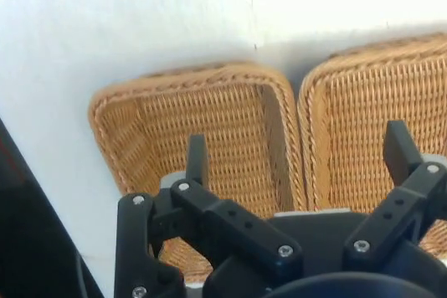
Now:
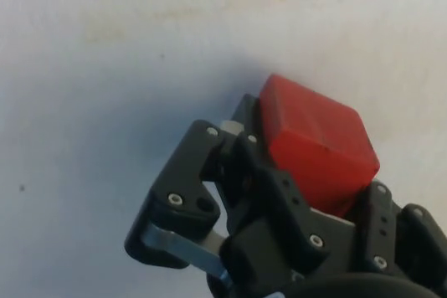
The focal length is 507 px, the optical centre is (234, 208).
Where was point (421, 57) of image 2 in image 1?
out of view
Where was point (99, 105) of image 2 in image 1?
out of view
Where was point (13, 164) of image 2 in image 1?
out of view
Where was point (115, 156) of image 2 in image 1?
out of view
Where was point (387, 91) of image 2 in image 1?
out of view
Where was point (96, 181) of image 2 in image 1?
out of view
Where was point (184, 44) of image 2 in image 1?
out of view
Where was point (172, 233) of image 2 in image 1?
moved
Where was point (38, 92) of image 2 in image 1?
out of view
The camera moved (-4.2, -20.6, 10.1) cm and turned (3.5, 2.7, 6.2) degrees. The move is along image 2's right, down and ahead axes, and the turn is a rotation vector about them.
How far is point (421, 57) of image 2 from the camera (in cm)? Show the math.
Match in image 1: out of view, so can't triangulate
Estimated depth ≈ 27.1 cm
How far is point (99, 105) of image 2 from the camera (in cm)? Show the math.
Match in image 1: out of view, so can't triangulate
Estimated depth ≈ 27.7 cm
